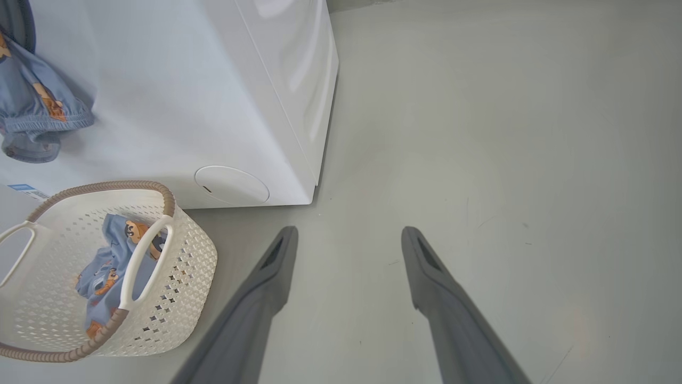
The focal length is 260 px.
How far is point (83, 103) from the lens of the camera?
0.278 meters

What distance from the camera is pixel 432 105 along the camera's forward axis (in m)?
0.525

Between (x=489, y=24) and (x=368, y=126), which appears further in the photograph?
(x=489, y=24)

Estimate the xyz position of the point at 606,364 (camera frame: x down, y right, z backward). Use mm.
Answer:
(182, 281, -259)

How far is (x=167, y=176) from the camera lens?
0.385 metres

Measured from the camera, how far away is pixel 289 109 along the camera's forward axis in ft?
1.108

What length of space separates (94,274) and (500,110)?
750 millimetres

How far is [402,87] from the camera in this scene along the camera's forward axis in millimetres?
574

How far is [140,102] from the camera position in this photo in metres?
0.269

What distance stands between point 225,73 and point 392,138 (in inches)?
13.14

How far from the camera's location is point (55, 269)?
0.403 m

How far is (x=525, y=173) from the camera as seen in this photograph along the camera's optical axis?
0.402 meters

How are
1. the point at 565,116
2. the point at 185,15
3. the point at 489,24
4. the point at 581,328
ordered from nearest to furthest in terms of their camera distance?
the point at 185,15 < the point at 581,328 < the point at 565,116 < the point at 489,24

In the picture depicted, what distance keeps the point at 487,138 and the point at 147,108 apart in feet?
1.616

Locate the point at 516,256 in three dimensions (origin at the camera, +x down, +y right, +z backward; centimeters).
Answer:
(8.5, 23.0, -33.9)

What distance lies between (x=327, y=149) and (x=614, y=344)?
1.558 feet

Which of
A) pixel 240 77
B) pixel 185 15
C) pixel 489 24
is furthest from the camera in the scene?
pixel 489 24

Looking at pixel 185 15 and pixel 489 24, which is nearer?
pixel 185 15

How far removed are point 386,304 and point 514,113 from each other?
0.408 m

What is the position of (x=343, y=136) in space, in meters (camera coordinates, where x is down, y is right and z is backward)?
(-0.109, 0.008, -0.526)

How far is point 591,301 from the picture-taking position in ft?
0.962

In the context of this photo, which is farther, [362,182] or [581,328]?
[362,182]

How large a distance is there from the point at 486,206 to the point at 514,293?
0.123 meters
